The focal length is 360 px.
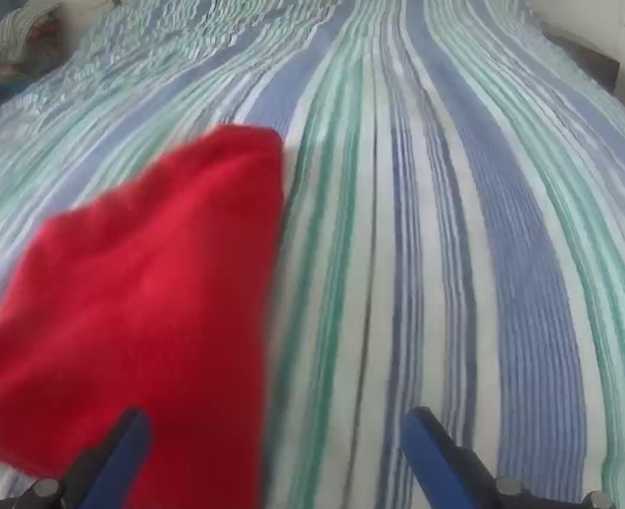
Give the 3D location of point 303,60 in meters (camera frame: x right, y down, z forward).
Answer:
(-0.006, -0.299, 0.502)

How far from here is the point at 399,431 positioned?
0.14m

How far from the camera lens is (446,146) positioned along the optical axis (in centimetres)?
27.3

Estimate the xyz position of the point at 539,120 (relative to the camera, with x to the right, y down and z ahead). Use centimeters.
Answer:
(24.4, -15.2, 31.5)

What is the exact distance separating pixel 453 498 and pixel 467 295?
13.0cm

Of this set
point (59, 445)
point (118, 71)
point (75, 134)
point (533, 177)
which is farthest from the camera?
point (118, 71)

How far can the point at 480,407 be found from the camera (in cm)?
14.3

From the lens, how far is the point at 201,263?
172 millimetres

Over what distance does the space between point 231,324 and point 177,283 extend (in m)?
0.03

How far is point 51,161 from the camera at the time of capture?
0.38m

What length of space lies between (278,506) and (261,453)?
0.02 metres

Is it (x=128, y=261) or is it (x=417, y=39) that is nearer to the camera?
(x=128, y=261)

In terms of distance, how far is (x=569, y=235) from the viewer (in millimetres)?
204

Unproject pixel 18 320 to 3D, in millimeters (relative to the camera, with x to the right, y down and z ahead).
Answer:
(-166, 31, 154)

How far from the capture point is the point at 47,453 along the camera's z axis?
11.4cm

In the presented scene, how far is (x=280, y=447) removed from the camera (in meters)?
0.13

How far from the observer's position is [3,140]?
55.8cm

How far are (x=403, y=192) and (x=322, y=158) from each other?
0.07 metres

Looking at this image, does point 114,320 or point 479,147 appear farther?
point 479,147

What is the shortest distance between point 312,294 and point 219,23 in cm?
104.0

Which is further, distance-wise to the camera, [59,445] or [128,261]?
[128,261]

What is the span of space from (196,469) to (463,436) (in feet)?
0.38

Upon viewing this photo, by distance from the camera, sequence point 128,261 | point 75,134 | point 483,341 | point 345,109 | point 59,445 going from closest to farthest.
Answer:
point 59,445, point 483,341, point 128,261, point 345,109, point 75,134
